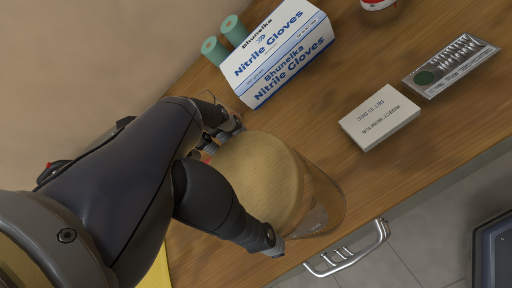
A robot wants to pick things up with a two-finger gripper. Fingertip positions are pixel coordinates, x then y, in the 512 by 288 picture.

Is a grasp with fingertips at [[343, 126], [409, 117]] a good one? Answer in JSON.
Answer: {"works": false, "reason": "too_narrow"}

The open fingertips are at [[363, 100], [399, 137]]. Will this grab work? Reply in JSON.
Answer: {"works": true}

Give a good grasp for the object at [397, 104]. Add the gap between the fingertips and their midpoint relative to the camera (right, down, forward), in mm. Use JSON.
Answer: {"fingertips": [[359, 103], [398, 138]], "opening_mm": 82, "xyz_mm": [187, -37, 336]}

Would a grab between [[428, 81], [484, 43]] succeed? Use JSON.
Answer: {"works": false, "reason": "finger_hits_object"}

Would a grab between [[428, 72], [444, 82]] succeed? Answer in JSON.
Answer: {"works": false, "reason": "too_narrow"}

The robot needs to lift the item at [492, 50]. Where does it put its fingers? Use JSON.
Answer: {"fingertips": [[424, 57], [471, 84]]}

